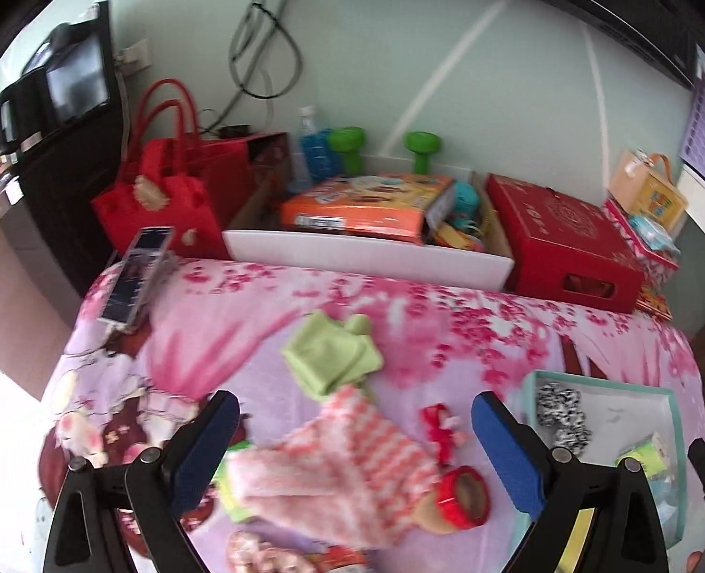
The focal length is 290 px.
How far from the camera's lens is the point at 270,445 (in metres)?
0.223

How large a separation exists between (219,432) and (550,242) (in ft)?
1.573

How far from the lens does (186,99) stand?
1.079 ft

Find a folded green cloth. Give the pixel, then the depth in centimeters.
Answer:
(330, 354), 27.0 centimeters

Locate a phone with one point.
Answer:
(139, 273)

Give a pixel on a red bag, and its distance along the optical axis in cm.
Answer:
(164,199), 37.7 cm

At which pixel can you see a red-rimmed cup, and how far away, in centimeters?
(464, 497), 17.4 centimeters

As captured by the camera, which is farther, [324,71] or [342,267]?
[324,71]

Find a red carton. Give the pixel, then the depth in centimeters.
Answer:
[564, 244], 38.0 centimeters

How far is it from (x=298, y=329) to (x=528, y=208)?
1.449ft

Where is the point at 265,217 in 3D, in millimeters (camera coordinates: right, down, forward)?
(-160, -130, 513)

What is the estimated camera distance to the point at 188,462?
6.2 cm

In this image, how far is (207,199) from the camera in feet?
1.134

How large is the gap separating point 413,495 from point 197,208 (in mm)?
429

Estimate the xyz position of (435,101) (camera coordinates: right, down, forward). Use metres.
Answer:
(0.161, -0.369, 0.476)

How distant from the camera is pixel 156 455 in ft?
0.192

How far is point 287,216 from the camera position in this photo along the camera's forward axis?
0.447 metres

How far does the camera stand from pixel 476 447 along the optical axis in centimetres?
22.2

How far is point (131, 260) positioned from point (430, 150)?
1.761ft

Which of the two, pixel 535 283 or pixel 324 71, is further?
pixel 324 71

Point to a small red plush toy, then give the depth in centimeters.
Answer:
(437, 427), 22.2 centimeters

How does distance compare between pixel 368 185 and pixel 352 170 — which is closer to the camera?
pixel 368 185

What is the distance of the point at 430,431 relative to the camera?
0.224 meters
